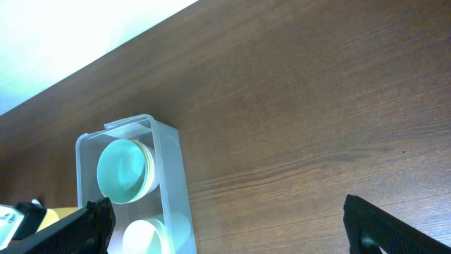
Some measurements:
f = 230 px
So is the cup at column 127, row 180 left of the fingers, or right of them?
left
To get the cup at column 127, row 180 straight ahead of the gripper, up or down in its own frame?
down
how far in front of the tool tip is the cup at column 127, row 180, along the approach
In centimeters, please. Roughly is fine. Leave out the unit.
31
